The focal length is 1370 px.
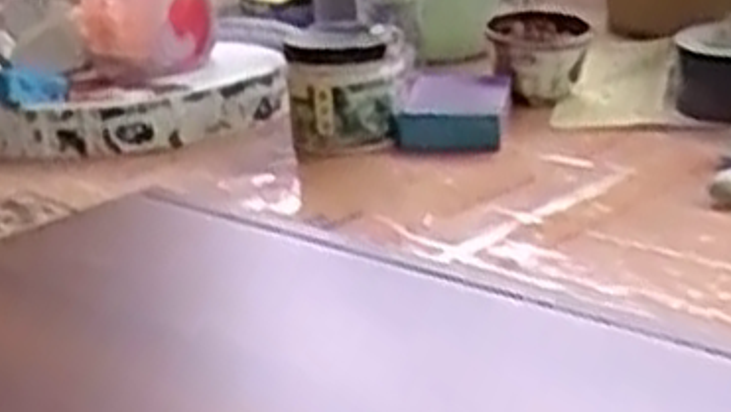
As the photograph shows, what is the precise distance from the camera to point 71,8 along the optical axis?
3.573ft

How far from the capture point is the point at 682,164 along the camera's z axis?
0.857 metres

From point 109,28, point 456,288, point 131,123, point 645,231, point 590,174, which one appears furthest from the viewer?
point 109,28

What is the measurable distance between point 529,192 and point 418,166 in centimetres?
8.0

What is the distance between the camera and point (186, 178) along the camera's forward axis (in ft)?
2.958

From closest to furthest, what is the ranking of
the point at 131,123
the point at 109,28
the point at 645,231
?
the point at 645,231, the point at 131,123, the point at 109,28

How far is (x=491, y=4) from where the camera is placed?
1.100m

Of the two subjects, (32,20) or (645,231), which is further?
(32,20)

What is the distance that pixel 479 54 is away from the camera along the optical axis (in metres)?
1.120

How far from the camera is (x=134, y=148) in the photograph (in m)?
0.945

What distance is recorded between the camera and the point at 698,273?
2.328 ft

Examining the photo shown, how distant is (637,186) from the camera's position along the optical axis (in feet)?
2.704

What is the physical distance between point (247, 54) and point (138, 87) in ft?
0.345

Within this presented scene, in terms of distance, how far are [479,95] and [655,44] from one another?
0.163 meters

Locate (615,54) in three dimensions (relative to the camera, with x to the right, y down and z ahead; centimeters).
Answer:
(20.3, -12.3, 110.3)

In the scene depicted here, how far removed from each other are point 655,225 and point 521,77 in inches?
9.71

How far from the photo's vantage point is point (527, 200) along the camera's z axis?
2.743 ft

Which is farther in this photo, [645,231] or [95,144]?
[95,144]

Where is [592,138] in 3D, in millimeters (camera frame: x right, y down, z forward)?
(154, -46, 925)

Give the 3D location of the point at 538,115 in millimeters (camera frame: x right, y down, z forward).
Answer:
(128, -67, 1003)

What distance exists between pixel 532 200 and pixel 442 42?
316 mm

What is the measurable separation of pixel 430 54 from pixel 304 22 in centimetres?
11.3
